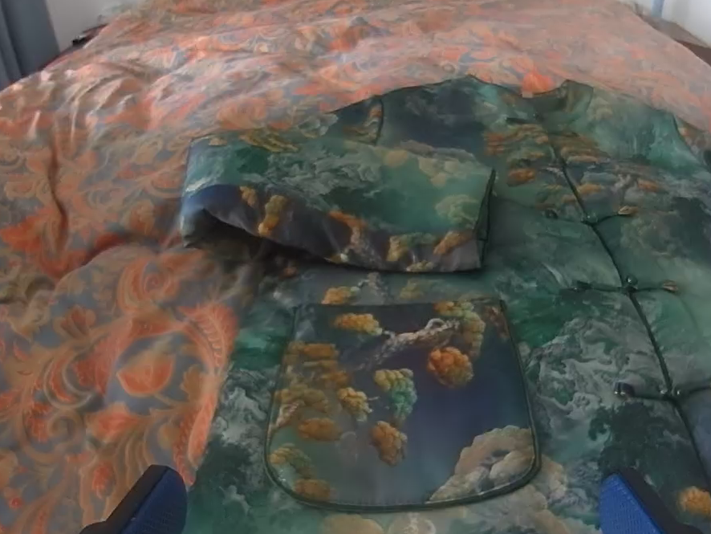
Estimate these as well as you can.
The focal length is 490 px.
### In the real world, how wide is the large curved pocket located at [400, 405]?
1. 25.0 cm 2. 45.7 cm 3. 13.7 cm 4. 7.5 cm
3

### Could you tell me how far apart the large green garment located at [414, 445] and the bedspread located at [26, 336] really are?
1. 280.3 cm 2. 136.7 cm 3. 66.7 cm 4. 32.5 cm
4

### Camera-to-large curved pocket located at [400, 405] range?
1. 12.8 cm 2. 25.3 cm
2

